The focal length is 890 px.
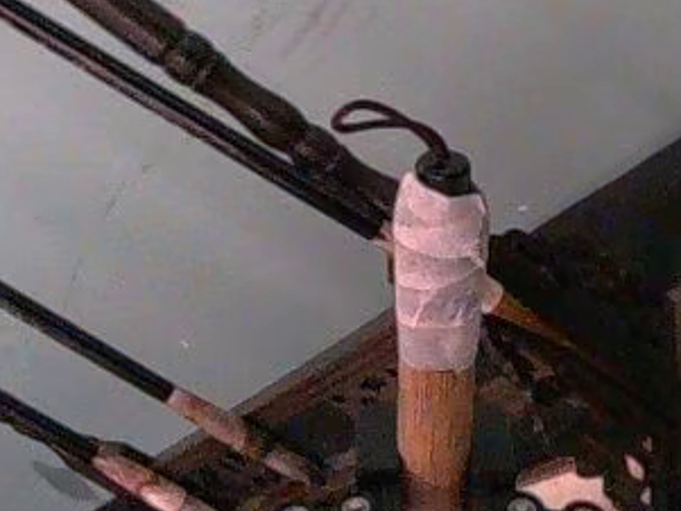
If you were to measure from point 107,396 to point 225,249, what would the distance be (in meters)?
0.251

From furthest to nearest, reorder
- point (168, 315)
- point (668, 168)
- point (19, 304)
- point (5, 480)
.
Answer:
1. point (5, 480)
2. point (168, 315)
3. point (668, 168)
4. point (19, 304)

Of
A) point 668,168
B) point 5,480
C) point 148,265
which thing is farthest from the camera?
point 5,480

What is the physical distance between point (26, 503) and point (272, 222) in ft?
1.949

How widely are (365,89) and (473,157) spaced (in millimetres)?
65

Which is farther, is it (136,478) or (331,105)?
(331,105)

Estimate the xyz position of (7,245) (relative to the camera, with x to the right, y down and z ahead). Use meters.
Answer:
(-0.223, -0.008, 0.614)

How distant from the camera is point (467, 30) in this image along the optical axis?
38.7cm

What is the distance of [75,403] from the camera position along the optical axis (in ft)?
2.519

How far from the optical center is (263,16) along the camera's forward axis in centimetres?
41.0

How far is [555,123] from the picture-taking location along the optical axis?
41.2cm

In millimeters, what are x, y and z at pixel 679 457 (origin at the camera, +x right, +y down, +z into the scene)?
(100, 59, 264)

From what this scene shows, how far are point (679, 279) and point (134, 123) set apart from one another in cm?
29.7

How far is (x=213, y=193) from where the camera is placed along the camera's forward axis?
51.9 centimetres

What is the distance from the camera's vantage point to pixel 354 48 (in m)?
0.411

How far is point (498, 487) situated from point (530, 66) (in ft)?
0.919

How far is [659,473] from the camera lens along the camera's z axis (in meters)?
0.260

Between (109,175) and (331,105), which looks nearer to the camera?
(331,105)

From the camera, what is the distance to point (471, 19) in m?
0.381

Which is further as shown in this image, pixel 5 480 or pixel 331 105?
pixel 5 480

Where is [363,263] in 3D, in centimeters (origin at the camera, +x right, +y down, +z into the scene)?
(1.4, 0.4, 53.2)

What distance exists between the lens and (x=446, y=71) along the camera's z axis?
0.406 meters

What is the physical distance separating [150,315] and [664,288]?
1.269ft
